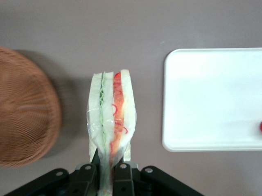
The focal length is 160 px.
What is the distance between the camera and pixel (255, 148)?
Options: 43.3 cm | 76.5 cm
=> 43.3 cm
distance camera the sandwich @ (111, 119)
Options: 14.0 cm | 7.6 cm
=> 14.0 cm
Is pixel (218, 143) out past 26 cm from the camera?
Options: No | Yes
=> Yes
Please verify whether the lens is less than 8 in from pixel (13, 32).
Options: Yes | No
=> No
